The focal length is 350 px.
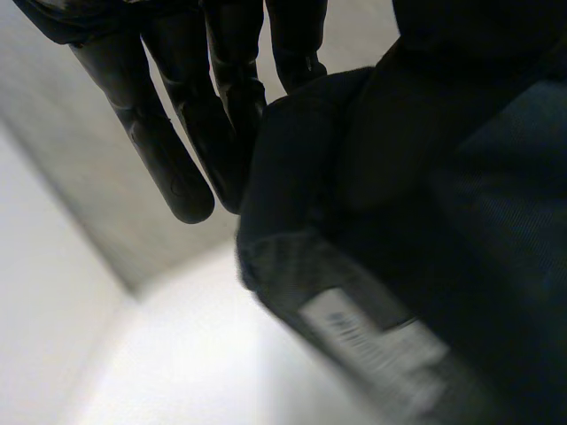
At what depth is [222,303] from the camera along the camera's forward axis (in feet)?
1.604

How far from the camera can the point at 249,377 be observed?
0.342 meters

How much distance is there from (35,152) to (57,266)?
20.0 centimetres

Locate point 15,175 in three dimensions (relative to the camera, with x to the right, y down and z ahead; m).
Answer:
(-0.420, -0.062, 0.539)

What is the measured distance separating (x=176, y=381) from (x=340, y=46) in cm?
54.9

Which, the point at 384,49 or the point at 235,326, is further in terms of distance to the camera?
the point at 384,49

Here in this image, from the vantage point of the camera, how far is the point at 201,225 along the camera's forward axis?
0.649 metres

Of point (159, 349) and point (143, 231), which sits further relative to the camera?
point (143, 231)

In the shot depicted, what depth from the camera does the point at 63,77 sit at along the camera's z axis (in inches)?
21.41

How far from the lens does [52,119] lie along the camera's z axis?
1.842 feet

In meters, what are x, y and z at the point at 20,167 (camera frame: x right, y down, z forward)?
(-0.426, -0.077, 0.557)

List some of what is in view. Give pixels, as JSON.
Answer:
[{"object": "pale label", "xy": [382, 345]}]

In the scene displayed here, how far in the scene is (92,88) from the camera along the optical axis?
554mm

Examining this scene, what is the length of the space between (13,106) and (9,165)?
9.6 centimetres

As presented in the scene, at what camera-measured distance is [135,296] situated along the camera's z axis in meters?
0.660

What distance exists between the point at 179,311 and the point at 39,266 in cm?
20.9

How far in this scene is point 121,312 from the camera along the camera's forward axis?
0.604 metres
